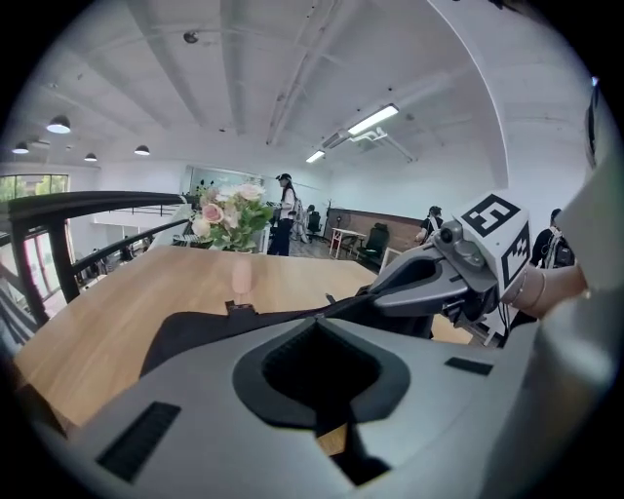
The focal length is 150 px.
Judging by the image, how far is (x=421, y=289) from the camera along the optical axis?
12.6 centimetres

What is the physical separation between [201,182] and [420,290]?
672.0cm

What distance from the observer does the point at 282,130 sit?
144.48 inches

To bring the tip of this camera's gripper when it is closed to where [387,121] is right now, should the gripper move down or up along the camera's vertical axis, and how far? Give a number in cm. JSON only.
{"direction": "up", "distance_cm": 262.5}

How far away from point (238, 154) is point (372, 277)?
6077mm

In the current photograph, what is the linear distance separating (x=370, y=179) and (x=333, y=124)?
1834 millimetres

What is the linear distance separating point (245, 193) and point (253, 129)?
5.707 m

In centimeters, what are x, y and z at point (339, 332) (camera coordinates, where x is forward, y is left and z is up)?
(8.2, -1.7, -5.3)

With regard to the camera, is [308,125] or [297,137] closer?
[308,125]

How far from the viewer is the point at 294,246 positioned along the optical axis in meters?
4.160

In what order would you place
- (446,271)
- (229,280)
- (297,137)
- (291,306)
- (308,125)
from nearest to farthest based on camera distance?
(446,271) < (291,306) < (229,280) < (308,125) < (297,137)

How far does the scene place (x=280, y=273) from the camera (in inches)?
23.44

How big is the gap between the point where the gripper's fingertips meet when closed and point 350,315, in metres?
0.056

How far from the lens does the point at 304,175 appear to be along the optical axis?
5520 millimetres

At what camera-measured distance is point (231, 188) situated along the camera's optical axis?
26.1 cm

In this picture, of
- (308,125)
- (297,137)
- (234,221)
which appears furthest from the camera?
(297,137)

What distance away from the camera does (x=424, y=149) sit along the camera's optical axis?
94.71 inches

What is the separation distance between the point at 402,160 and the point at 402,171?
0.293 meters

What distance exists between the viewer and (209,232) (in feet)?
0.827

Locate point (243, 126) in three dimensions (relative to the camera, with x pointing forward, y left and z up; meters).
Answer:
(3.827, 2.326, 4.071)

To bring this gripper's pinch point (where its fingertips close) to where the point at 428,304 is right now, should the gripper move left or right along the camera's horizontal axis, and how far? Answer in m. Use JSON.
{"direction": "right", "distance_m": 0.105}

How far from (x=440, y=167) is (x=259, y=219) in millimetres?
3585

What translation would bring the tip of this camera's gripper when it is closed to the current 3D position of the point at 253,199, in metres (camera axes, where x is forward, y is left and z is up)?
(0.175, 0.129, 0.153)

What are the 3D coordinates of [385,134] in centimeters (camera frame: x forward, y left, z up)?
(213.1, -133.2, 205.3)

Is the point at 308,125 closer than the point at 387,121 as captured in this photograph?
No

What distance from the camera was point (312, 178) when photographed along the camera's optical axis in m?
5.619

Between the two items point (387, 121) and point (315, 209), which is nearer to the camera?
point (387, 121)
